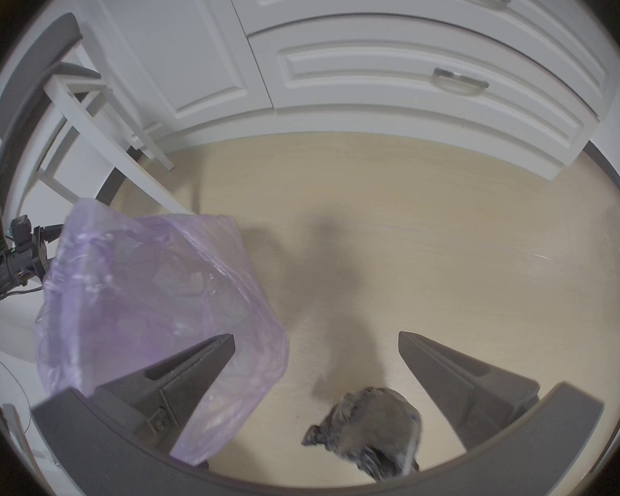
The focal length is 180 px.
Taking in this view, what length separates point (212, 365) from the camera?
0.221ft

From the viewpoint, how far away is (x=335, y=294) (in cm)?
26.0

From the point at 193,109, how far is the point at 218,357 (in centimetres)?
62.9

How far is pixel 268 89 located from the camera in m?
0.314

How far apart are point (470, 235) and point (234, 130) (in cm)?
64.7

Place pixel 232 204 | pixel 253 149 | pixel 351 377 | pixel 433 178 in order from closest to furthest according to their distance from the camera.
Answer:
pixel 351 377
pixel 433 178
pixel 232 204
pixel 253 149

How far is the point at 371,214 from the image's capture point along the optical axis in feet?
0.971

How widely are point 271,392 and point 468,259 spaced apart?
37.3 centimetres

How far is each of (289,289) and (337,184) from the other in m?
0.216

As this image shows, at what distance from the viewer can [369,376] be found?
0.205m

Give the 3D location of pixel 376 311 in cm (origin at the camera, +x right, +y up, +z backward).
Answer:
(9.5, -9.1, -23.7)

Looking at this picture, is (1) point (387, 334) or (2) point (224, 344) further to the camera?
(1) point (387, 334)

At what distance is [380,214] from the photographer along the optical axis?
0.293 m

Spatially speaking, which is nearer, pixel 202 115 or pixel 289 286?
pixel 289 286

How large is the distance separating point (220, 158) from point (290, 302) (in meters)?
0.465

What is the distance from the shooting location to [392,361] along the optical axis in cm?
20.6

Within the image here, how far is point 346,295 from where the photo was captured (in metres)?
0.256

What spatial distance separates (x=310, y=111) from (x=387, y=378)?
1.766 feet

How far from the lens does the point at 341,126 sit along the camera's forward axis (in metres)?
0.379

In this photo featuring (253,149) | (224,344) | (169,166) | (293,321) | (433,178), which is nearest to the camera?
(224,344)

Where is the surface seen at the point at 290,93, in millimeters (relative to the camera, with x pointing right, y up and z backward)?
(-45, 342, -318)

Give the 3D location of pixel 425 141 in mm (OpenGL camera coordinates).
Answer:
(273, 251, -335)

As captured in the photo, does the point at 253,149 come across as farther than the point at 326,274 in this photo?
Yes
